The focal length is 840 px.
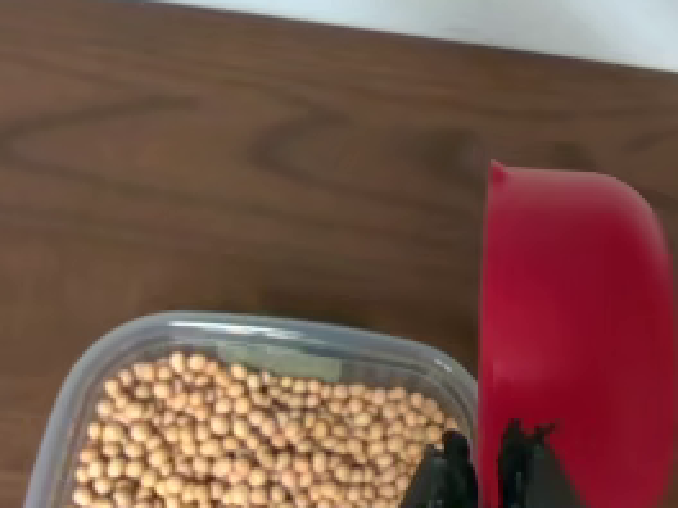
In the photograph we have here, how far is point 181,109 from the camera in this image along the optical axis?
45.9cm

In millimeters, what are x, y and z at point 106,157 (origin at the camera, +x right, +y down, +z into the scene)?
(-115, -49, 442)

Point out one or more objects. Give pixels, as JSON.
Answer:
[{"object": "red scoop", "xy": [576, 339]}]

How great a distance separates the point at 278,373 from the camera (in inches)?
13.48

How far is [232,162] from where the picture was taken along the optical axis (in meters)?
0.447

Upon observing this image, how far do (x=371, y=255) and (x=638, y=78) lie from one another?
22.0 centimetres

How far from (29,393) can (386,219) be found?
0.184 metres

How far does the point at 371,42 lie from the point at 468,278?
161 mm

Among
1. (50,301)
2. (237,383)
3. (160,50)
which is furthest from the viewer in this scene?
(160,50)

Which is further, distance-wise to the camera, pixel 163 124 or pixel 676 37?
pixel 676 37

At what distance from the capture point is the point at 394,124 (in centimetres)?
46.9

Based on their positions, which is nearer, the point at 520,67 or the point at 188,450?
the point at 188,450

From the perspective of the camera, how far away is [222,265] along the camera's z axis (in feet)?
1.379

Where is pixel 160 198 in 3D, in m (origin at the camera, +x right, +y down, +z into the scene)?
(-0.087, -0.028, 0.434)

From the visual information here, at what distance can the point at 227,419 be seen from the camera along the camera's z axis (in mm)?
329

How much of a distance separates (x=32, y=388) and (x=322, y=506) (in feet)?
0.480

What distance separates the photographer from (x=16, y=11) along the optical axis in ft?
1.567

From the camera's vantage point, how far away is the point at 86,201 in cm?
42.9
